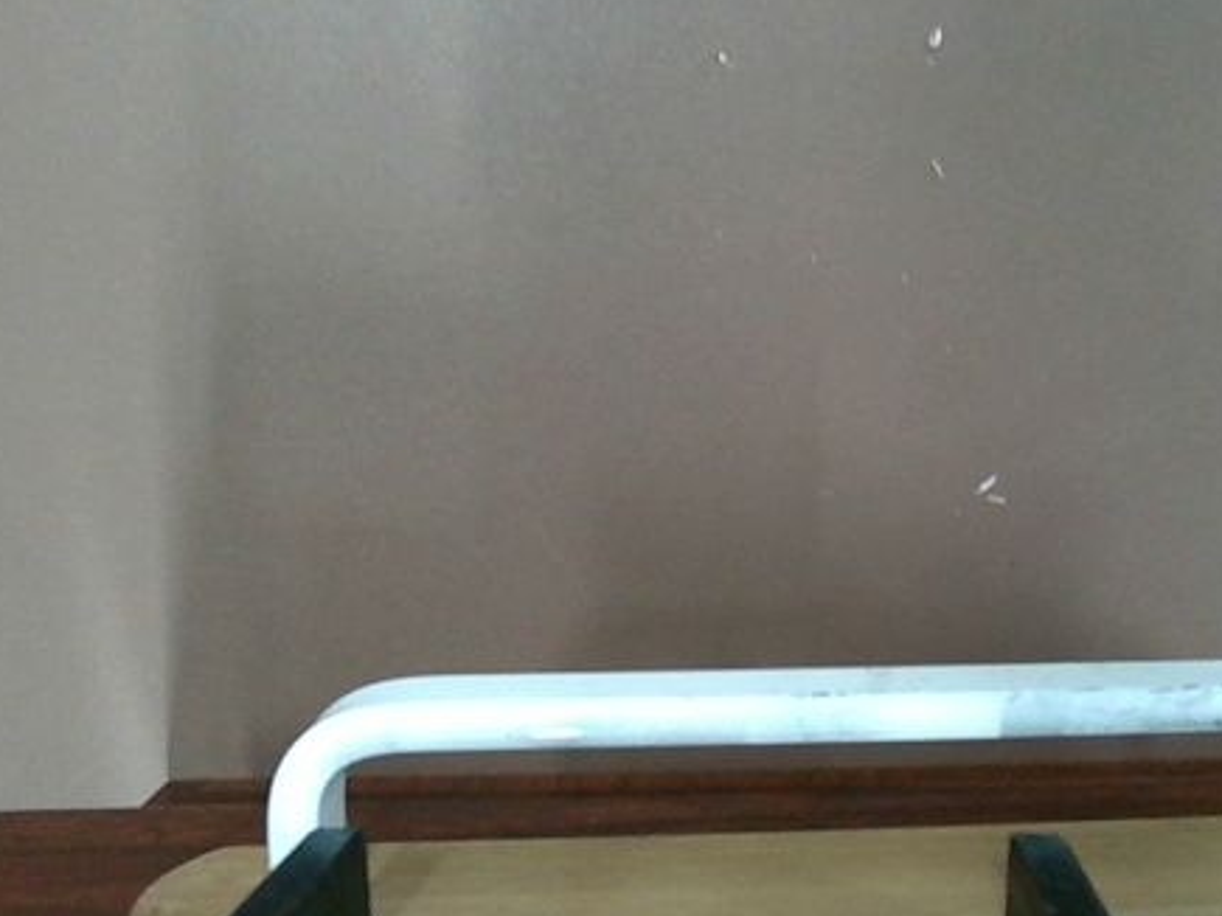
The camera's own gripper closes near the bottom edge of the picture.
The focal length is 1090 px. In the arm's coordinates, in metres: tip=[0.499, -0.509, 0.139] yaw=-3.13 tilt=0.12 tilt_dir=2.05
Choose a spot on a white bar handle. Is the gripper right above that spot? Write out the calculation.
White bar handle: pixel (830, 712)
Where the gripper would land: (685, 883)
Gap right in the picture ≈ 0.023 m
Gap up in the picture ≈ 0.026 m
Picture right, in the arm's axes = (cos(yaw), sin(yaw)) = (cos(-3.13), sin(-3.13)) = (-1.000, -0.012)
Picture up, in the arm's axes = (-sin(yaw), cos(yaw)) = (0.012, -1.000)
Move = gap right * picture right + gap up * picture up = 0.023 * (-1.000, -0.012) + 0.026 * (0.012, -1.000) = (-0.023, -0.026) m
New position = tip + move = (0.499, -0.509) + (-0.023, -0.026) = (0.476, -0.535) m
Length of the move = sqrt((-0.023)^2 + (-0.026)^2) = 0.035 m
Lined up (within 0.02 m)? 0.035 >= 0.02, so no
